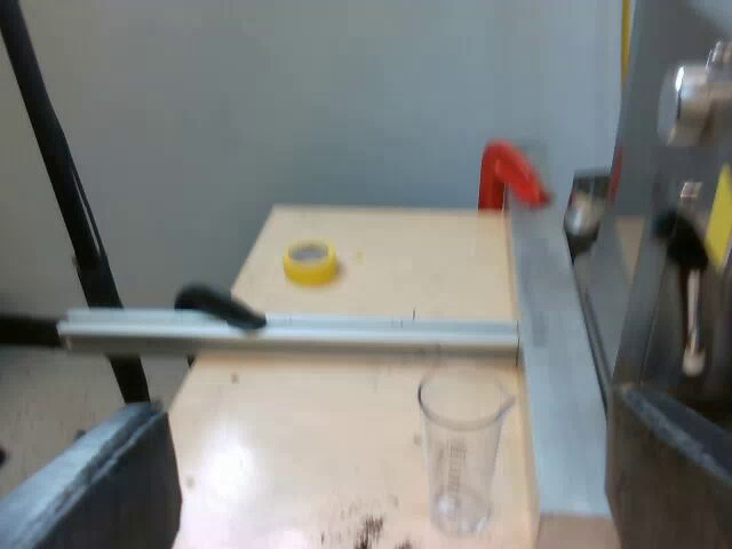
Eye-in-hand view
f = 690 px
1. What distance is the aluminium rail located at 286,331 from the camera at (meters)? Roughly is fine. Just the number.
0.61
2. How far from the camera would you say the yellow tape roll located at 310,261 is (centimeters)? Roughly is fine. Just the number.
71
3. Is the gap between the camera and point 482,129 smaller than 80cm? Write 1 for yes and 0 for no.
0
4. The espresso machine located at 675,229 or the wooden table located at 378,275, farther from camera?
wooden table
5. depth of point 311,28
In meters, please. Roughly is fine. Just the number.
1.02
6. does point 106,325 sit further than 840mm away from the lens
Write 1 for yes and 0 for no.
0
